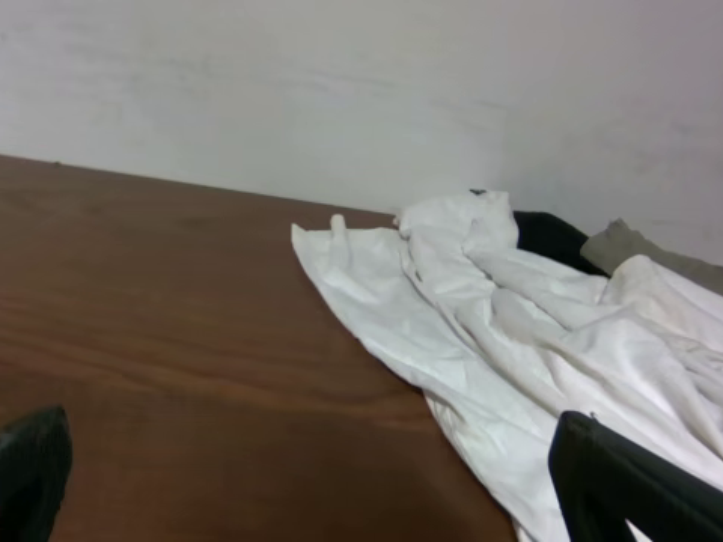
Q: How far must the arm move sideways so the gripper is aligned with the white cloth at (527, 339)? In inches, please. Number only. Use signs: + is right.
A: +6
Q: Can you tell how far the white cloth is from the camera? In inches, please. Number only.
A: 13
